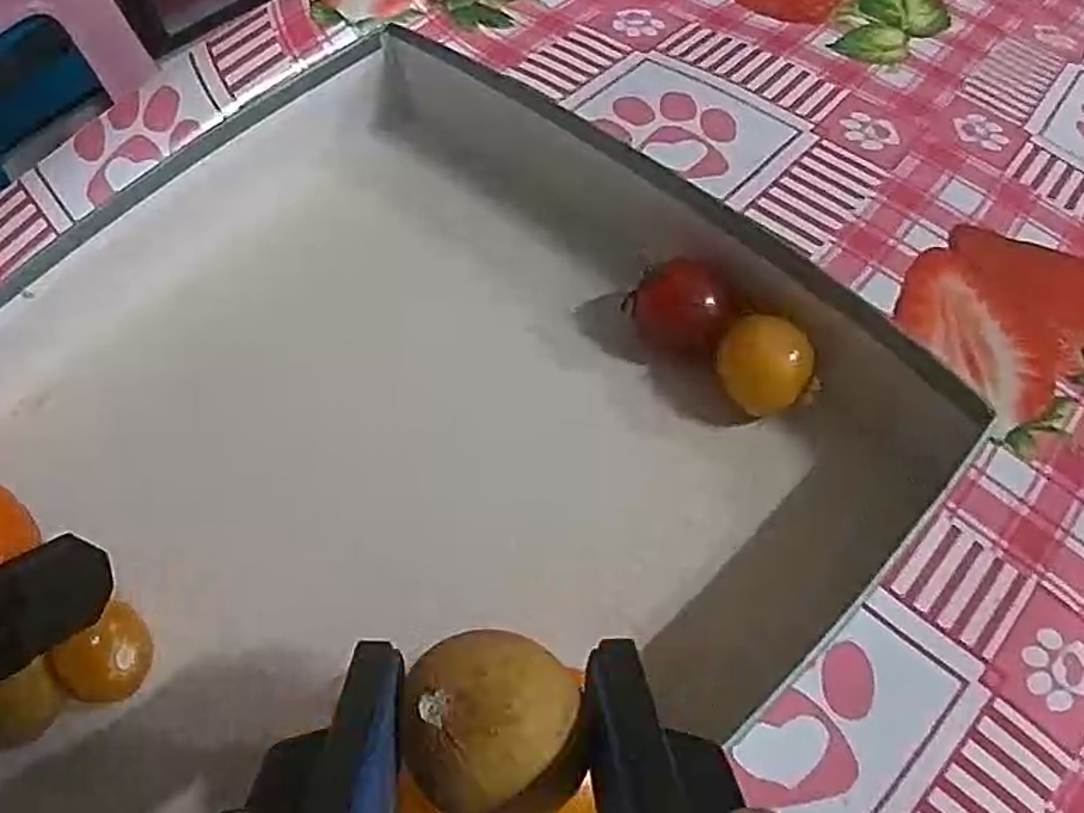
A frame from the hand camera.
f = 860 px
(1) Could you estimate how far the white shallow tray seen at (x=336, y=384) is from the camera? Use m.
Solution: 0.222 metres
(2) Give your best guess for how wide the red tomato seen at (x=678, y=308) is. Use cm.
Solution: 2.3 centimetres
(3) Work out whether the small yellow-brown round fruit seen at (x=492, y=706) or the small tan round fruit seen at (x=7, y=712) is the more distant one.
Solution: The small tan round fruit
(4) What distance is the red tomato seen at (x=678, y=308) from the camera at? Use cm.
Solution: 19.7 centimetres
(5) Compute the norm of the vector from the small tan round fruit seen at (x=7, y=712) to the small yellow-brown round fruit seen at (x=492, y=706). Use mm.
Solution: 129 millimetres
